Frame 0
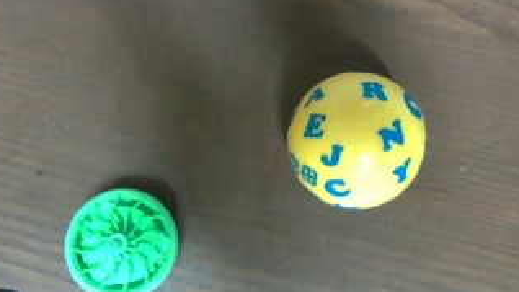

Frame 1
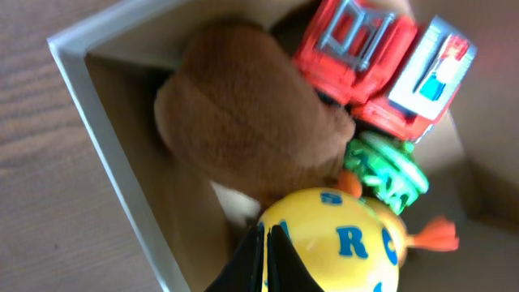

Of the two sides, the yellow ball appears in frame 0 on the right.
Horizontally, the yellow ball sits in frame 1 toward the right.
